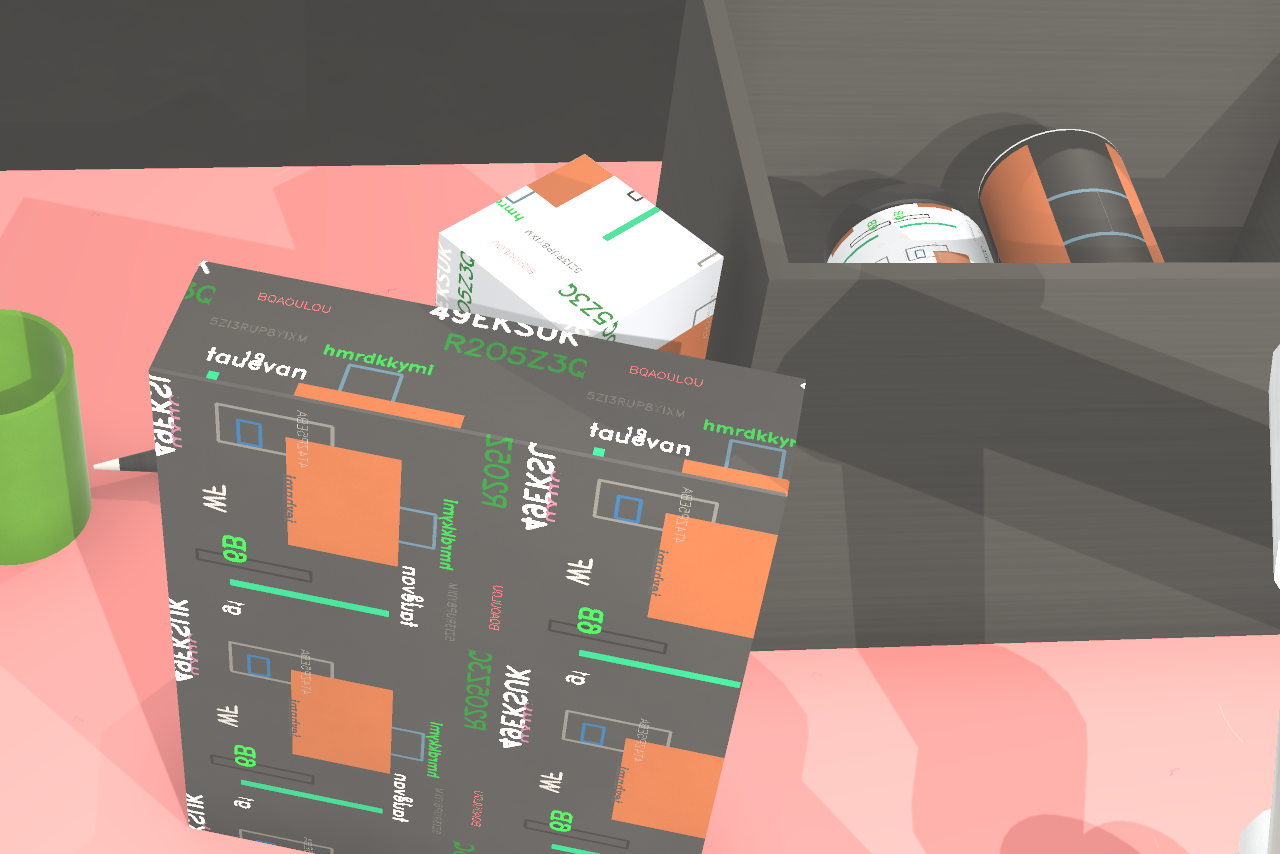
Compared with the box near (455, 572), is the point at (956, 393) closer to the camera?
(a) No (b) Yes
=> a
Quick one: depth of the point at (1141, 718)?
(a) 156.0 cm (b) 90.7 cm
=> b
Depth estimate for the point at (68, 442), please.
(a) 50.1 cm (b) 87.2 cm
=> b
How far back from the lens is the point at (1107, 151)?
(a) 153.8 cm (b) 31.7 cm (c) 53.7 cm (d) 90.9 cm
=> d
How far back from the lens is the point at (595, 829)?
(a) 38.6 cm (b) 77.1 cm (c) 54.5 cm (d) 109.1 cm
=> b
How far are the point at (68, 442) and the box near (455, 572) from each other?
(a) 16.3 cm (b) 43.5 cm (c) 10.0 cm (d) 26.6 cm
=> d
